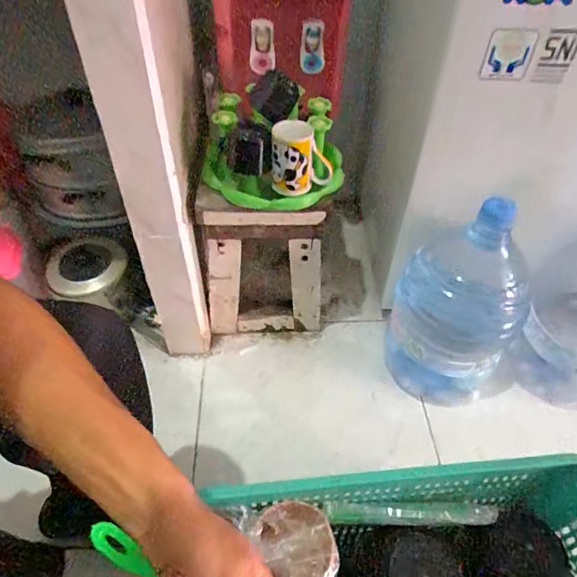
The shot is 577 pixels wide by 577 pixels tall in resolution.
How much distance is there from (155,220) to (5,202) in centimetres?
53.8

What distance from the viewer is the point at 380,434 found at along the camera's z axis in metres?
0.917

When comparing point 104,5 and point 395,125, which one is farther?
point 395,125

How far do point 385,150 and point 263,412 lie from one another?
722 mm

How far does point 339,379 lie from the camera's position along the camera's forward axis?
1.024 meters

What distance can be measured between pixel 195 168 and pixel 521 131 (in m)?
0.714

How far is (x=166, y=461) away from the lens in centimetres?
33.1

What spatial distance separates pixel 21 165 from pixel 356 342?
2.930ft

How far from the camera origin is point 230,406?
97.0cm

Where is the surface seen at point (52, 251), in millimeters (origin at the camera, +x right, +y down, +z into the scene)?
(-574, -90, 1070)

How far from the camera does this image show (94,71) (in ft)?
1.924

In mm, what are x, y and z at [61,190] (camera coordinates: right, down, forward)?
(-528, -228, 1023)

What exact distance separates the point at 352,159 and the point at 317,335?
51.6 centimetres

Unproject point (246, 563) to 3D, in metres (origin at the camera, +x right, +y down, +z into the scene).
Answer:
(-0.028, 0.186, 0.293)

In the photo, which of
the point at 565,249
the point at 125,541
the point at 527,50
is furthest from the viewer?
the point at 565,249

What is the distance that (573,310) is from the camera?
93.7 centimetres

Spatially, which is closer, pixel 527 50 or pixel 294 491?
pixel 294 491

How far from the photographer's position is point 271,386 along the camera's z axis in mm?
1013

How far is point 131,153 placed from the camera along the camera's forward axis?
677 millimetres

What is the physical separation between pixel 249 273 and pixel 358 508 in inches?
20.32

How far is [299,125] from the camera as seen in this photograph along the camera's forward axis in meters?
0.702

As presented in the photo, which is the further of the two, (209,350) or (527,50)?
(209,350)

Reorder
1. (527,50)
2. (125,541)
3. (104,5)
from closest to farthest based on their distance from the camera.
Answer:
(125,541) < (104,5) < (527,50)
